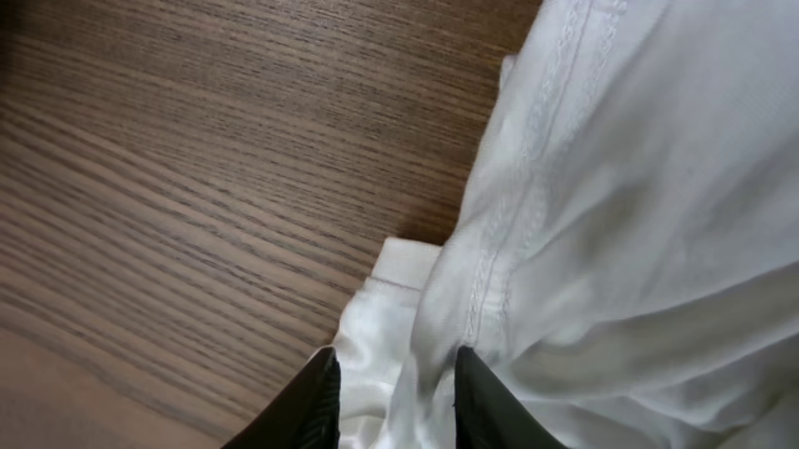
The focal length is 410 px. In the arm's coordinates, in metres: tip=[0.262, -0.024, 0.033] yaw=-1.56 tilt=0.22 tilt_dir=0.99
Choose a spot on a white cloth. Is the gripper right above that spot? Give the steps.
White cloth: at (612, 282)
Spot straight below the gripper: (417, 300)
Offset right in the picture ≈ 0.055 m
Offset up in the picture ≈ 0.011 m
Picture right, in the arm's axes = (cos(yaw), sin(yaw)) = (cos(-1.56), sin(-1.56)) = (0.011, -1.000)
Picture up, in the arm's axes = (-sin(yaw), cos(yaw)) = (1.000, 0.011)
Move = offset right × picture right + offset up × picture up = 0.055 × (0.011, -1.000) + 0.011 × (1.000, 0.011) = (0.012, -0.055) m
Goal = tip + move = (0.262, -0.024) + (0.012, -0.055) = (0.274, -0.079) m
Length of the move = √(0.012² + (-0.055)²) = 0.056 m
Lined up (within 0.02 m)? 0.056 ≥ 0.02, so no
